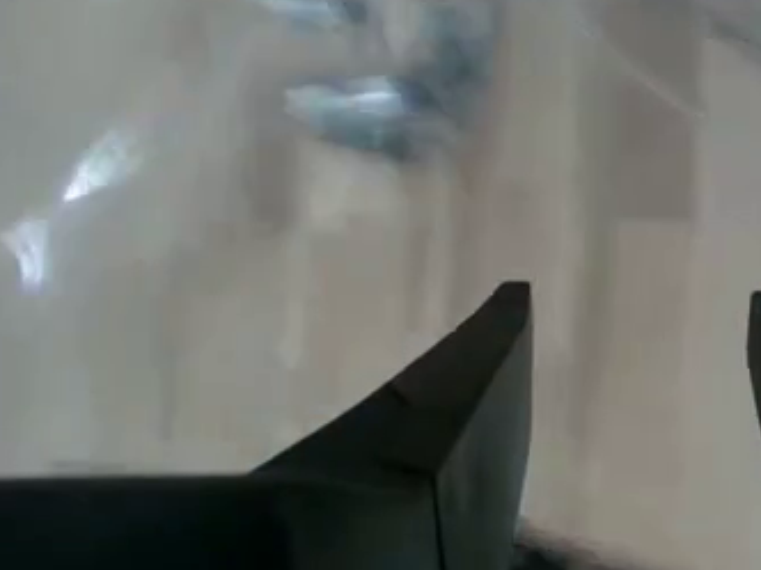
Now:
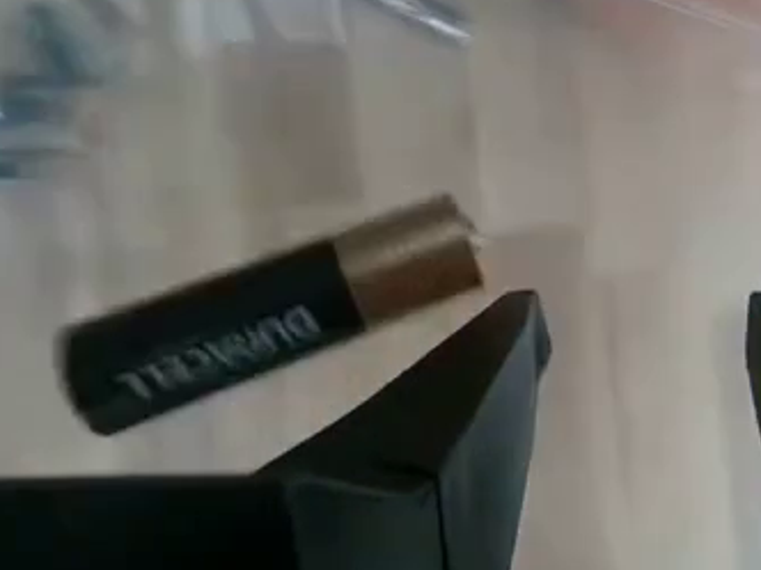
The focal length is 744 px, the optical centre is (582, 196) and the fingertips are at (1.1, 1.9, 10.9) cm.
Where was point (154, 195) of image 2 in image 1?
[510, 195]
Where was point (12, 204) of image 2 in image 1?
[396, 183]
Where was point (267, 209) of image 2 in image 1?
[604, 223]
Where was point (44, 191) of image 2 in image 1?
[422, 178]
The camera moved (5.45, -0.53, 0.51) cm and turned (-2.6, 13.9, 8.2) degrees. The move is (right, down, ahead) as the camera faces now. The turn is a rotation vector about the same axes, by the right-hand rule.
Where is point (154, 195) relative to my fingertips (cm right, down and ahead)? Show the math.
In image 1: (510, 195)
Lens distortion: small
With the camera's turn undone = (510, 195) rotated by (2.6, -13.9, -8.2) degrees = (318, 184)
Parallax in x = 318 - 154 = 164 px
Pixels from centre = 318 - 582 = -264 px
Depth = (focal length * move right - pixels from centre * move ahead) / parallax = (744 * 5.45 - (-264) * 0.51) / 164 = (4054.8 - (-134.64)) / 164 = 4189.44 / 164 = 25.5 cm
Right of the camera = (x - centre x) * depth / focal length = (154 - 582) * 25.5 / 744 = -14.7 cm
Down from the camera = (y - centre y) * depth / focal length = (195 - 196) * 25.5 / 744 = 0.0 cm
From the fingertips = (right, down, depth) - fingertips = (-14.7, 0.0, 25.5) - (1.1, 1.9, 10.9) = (-15.8, -1.9, 14.6) cm
Would closing now pinch that exact spot? no
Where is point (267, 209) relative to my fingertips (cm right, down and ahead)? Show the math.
In image 1: (604, 223)
Lens distortion: small
With the camera's turn undone = (604, 223) rotated by (2.6, -13.9, -8.2) degrees = (423, 199)
Parallax in x = 423 - 267 = 156 px
Pixels from centre = 423 - 582 = -159 px
Depth = (focal length * move right - pixels from centre * move ahead) / parallax = (744 * 5.45 - (-159) * 0.51) / 156 = (4054.8 - (-81.09)) / 156 = 4135.89 / 156 = 26.5 cm
Right of the camera = (x - centre x) * depth / focal length = (267 - 582) * 26.5 / 744 = -11.2 cm
Down from the camera = (y - centre y) * depth / focal length = (209 - 196) * 26.5 / 744 = 0.5 cm
From the fingertips = (right, down, depth) - fingertips = (-11.2, 0.5, 26.5) - (1.1, 1.9, 10.9) = (-12.3, -1.4, 15.6) cm
Would closing now pinch that exact spot? no
